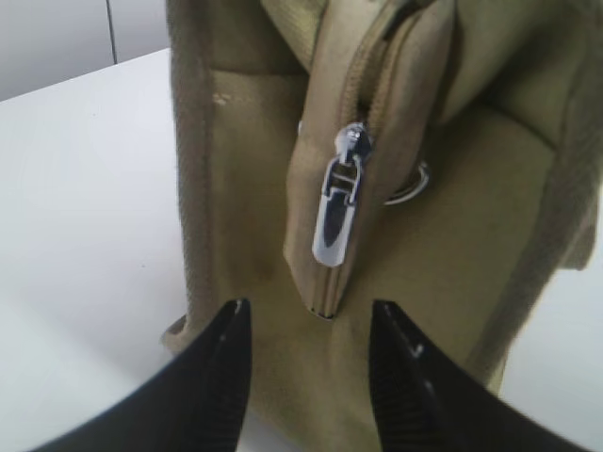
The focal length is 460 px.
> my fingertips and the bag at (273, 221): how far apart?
Around 52 millimeters to the bag at (273, 221).
